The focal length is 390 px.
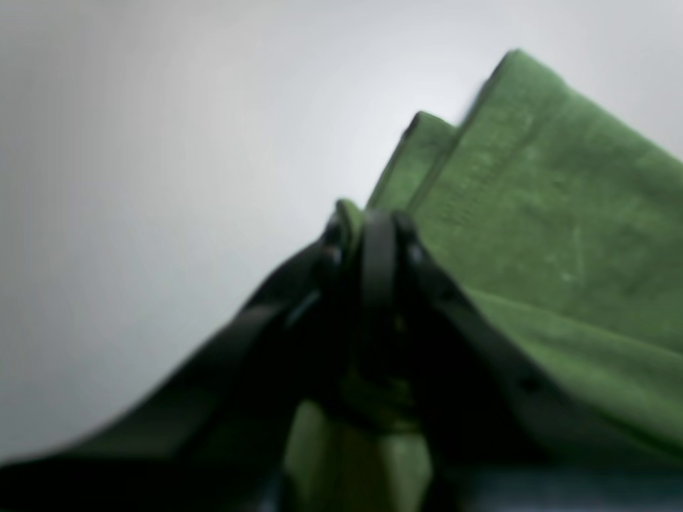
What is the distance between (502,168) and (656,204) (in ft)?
0.207

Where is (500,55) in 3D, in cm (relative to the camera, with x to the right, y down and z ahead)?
(6.3, -7.9, 15.0)

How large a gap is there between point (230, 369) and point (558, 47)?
0.173m

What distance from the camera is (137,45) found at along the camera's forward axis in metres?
0.135

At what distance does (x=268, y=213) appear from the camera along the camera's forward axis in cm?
12.6

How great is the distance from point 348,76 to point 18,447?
0.151m

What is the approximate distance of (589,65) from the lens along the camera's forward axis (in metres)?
0.153

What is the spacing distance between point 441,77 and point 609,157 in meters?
0.069

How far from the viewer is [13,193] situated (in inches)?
4.71

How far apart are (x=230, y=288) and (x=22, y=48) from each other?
0.106 m

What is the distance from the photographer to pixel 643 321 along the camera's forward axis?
0.137 metres

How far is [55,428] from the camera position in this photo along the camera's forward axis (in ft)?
0.353

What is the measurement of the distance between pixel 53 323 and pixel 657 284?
0.202 m

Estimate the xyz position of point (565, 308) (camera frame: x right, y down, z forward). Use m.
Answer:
(0.081, 0.019, 0.135)

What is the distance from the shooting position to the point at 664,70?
0.156m

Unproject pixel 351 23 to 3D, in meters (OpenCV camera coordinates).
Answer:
(0.004, -0.088, 0.146)

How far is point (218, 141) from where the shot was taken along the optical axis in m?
0.130

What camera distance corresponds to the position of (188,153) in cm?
12.8
